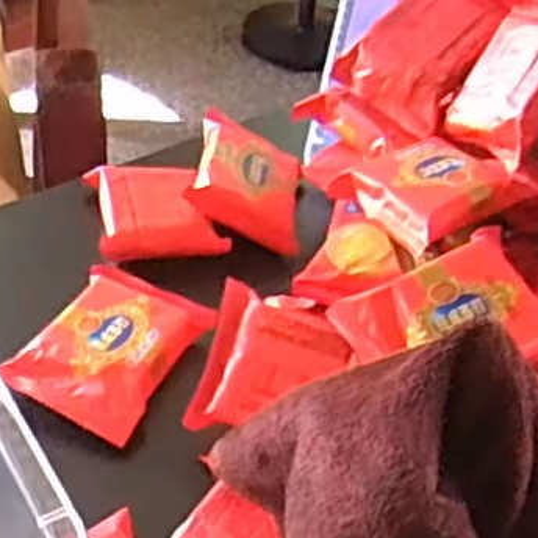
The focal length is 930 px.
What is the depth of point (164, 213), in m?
0.54
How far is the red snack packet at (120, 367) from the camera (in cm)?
46.1
